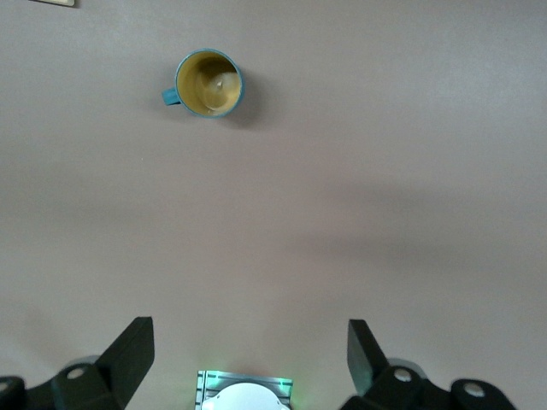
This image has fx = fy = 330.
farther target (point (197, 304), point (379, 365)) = point (197, 304)
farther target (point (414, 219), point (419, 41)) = point (414, 219)
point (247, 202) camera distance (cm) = 56
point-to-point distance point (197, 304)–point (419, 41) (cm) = 58
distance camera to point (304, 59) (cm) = 49
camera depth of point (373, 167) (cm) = 55
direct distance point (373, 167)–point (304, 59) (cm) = 20
